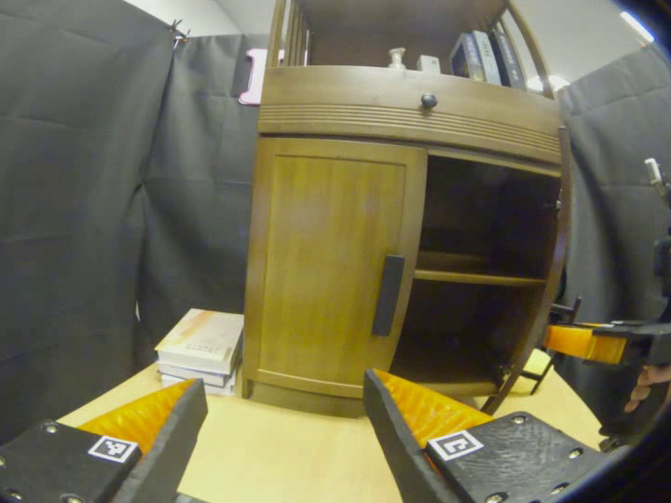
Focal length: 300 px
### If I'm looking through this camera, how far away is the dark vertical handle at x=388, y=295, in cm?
About 14.1 cm from the camera.

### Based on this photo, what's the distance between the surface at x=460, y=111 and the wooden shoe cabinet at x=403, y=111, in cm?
They're about 3.1 cm apart.

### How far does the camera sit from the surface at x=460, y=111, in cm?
About 12.7 cm from the camera.

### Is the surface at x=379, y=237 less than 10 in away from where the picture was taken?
Yes

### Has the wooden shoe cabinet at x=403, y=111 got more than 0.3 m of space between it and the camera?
No

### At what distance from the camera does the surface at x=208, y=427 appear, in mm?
Its depth is about 146 mm.

